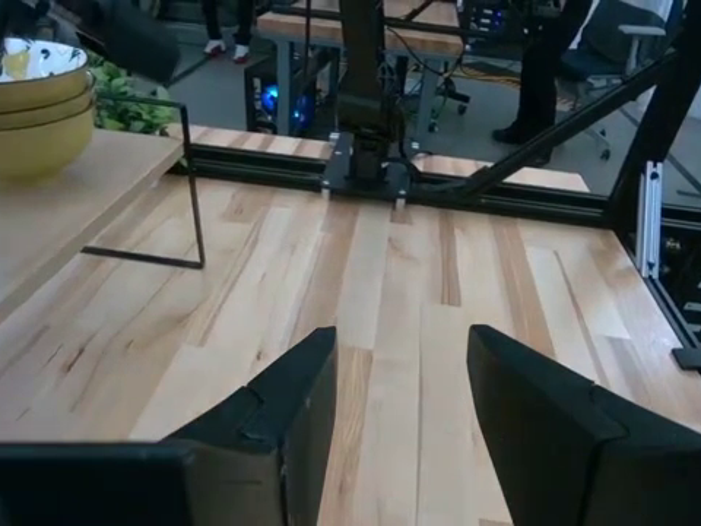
Report the distance the mini bowl at pixel (31, 117) lies ahead of the fingertips along the gripper's heading.
(A) 222 millimetres (B) 109 millimetres (C) 54 millimetres (D) 26 millimetres

A

Lining up with the mini bowl at pixel (31, 117) — what's the left/right and up/down move for the gripper?
(A) 227 millimetres to the right, 43 millimetres up (B) 227 millimetres to the right, 43 millimetres down (C) 227 millimetres to the left, 43 millimetres up (D) 227 millimetres to the left, 43 millimetres down

C

